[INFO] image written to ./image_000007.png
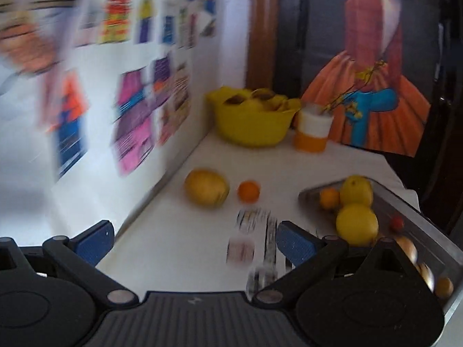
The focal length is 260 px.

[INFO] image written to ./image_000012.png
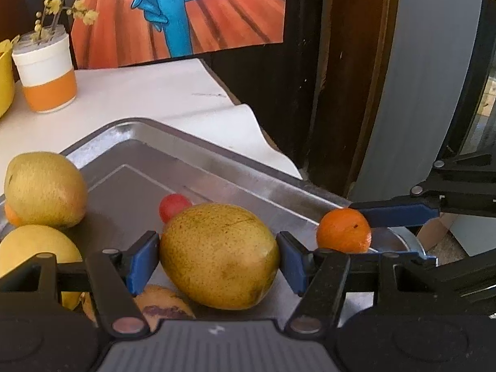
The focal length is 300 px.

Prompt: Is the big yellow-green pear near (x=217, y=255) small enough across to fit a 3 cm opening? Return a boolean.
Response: False

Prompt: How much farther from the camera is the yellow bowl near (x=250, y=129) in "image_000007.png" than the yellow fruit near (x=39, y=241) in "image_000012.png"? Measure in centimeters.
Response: 36.8

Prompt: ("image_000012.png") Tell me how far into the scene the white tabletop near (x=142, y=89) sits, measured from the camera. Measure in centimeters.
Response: 40.2

